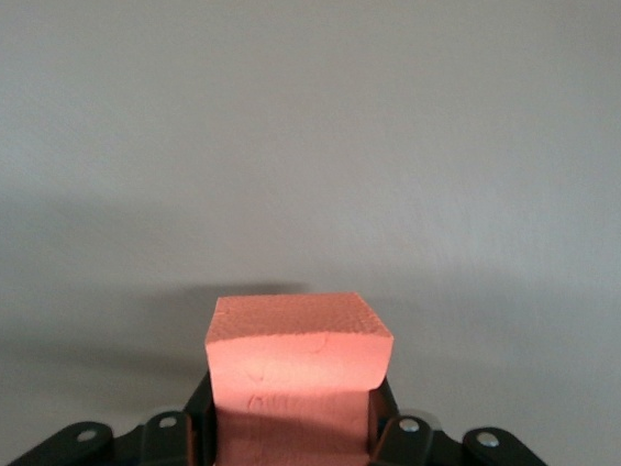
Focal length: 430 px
camera range to the orange block at [299, 359] - 13.2 centimetres
camera range to the surface at [215, 387] - 13.0 centimetres
camera range to the surface at [591, 176] - 24.9 centimetres
camera range to the surface at [161, 108] - 21.2 centimetres
camera range to the surface at [430, 456] - 10.1 centimetres
camera range to the surface at [267, 212] - 22.0 centimetres
direct distance the orange block at [299, 359]–the surface at [267, 212] - 10.3 centimetres
